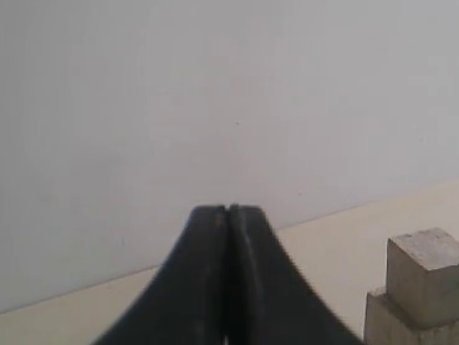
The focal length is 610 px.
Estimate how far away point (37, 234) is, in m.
0.67
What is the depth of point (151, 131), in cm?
68.9
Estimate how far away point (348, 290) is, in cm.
69.6
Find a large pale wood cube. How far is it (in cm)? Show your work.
Position in the image: (432, 270)
Opposite edges: (433, 228), (433, 326)
Size in the image = 326 - 228 = 98 px
Physical size ≈ 5.9 cm
Distance from the camera = focal length * physical size / size in the image = 610 * 5.9 / 98 = 36.7 cm
